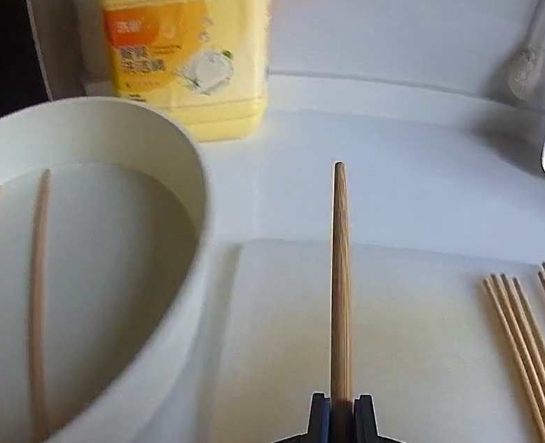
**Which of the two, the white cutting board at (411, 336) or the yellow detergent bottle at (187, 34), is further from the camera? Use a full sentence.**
Of the two, the white cutting board at (411, 336) and the yellow detergent bottle at (187, 34), the farther is the yellow detergent bottle.

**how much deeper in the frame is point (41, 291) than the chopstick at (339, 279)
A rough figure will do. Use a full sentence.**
In this image, point (41, 291) is behind the chopstick at (339, 279) by roughly 10 cm.

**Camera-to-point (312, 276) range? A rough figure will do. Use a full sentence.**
The distance between the lens and point (312, 276) is 27 cm.

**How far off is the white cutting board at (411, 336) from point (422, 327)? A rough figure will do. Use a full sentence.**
The direct distance between point (422, 327) and the white cutting board at (411, 336) works out to 1 cm.

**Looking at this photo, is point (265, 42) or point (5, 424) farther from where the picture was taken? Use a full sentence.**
Between point (265, 42) and point (5, 424), the more distant from the lens is point (265, 42).

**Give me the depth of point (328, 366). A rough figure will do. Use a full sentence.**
The distance from the camera to point (328, 366) is 23 cm.

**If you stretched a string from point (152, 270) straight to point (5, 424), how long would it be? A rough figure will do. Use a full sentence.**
As the crow flies, point (152, 270) to point (5, 424) is 13 cm.

